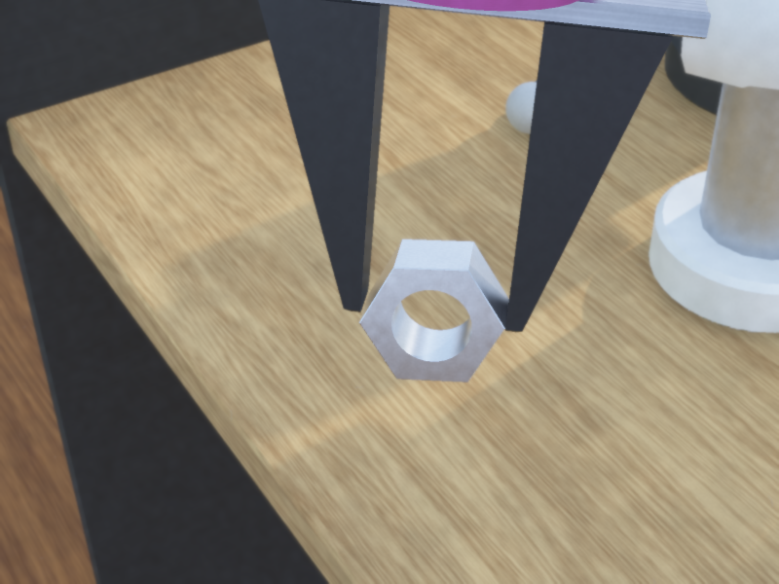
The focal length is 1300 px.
i need the depth for the nut at (424,345) -> 33.9 cm
How much distance separates the camera from pixel (712,199)? -> 71.9 cm
Pixel (667,250) vs pixel (192,573), which is nearer the lens? -> Pixel (667,250)
Depth estimate for pixel (737,294), please. -> 70.3 cm
Estimate the distance from the camera to pixel (765,263). -> 71.1 cm
